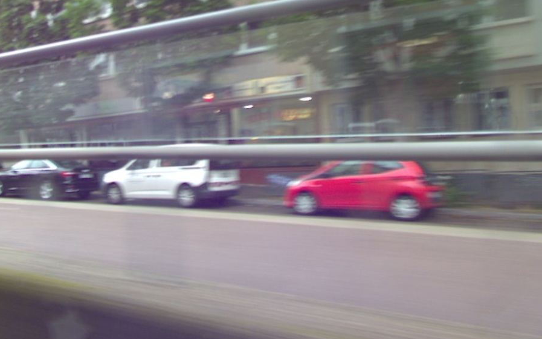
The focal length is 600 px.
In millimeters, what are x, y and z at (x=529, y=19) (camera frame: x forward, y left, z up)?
(19147, -7211, 4224)

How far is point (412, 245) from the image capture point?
922cm

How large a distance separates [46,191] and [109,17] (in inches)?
743

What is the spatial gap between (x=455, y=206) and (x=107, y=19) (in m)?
14.7

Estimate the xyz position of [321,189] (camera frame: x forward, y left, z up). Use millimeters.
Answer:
(14955, -1120, -450)

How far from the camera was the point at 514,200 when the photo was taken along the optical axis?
50.2 ft

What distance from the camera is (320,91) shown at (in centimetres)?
183

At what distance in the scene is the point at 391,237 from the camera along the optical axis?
10149 millimetres

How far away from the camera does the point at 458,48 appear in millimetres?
16523

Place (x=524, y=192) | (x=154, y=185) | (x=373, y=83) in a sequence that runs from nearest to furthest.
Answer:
(x=373, y=83) < (x=524, y=192) < (x=154, y=185)

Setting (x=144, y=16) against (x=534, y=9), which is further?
(x=534, y=9)

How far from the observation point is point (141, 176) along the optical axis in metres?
17.5

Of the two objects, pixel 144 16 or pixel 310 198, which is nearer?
pixel 144 16

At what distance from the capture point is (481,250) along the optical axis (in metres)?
8.79

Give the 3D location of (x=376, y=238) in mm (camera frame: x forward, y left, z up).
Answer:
(10333, -1615, -1073)

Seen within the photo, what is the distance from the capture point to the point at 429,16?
1517cm

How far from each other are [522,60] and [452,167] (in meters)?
3.67

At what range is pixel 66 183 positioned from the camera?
614 inches

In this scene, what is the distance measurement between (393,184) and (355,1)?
1278cm

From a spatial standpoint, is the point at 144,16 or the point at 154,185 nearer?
the point at 144,16

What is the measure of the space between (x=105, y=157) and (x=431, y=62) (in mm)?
14100

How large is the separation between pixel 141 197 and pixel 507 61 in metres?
11.3

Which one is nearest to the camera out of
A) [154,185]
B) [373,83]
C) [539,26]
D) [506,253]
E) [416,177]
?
[373,83]
